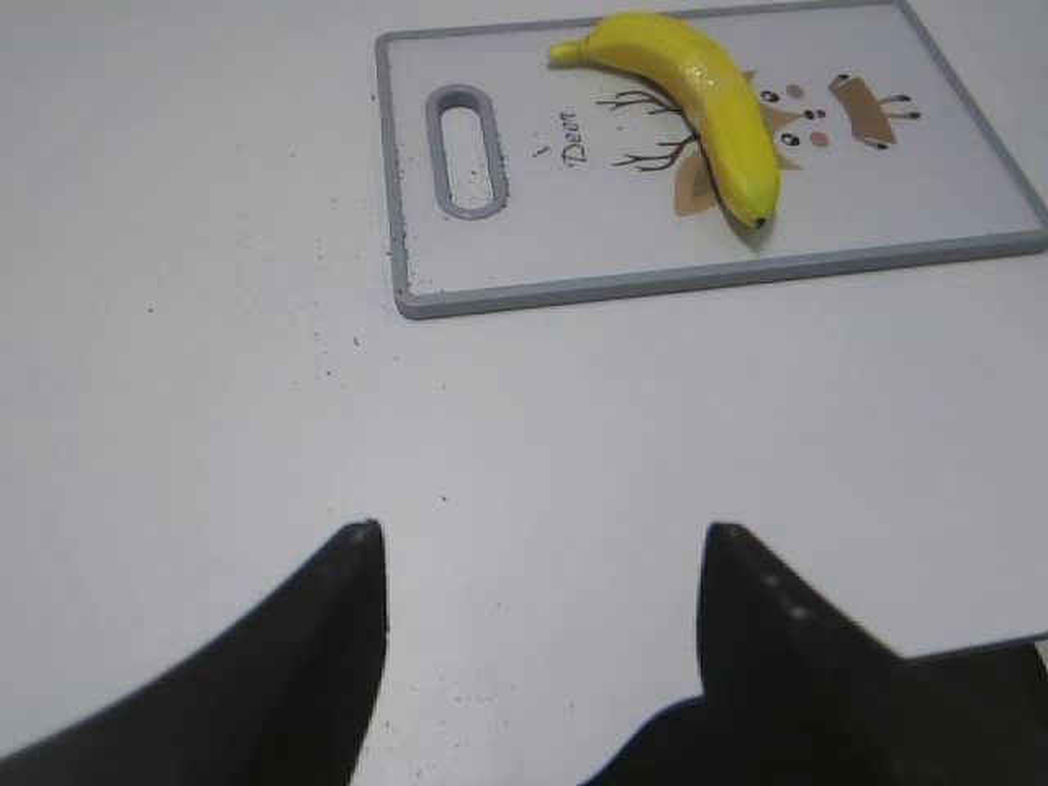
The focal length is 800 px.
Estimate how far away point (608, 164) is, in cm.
46.4
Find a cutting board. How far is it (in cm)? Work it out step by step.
Location: (544, 187)
Edges: (386, 177), (990, 128)
Size in pixels = √((990 - 386)² + (177 - 128)²) = 606 px
True size ≈ 35.1 cm
Distance from the camera = focal length · true size / size in pixels = 800 · 35.1 / 606 = 46.3 cm
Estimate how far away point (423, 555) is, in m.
0.345
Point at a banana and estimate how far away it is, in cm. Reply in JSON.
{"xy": [660, 48], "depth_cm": 47.3}
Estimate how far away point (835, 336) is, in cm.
40.3
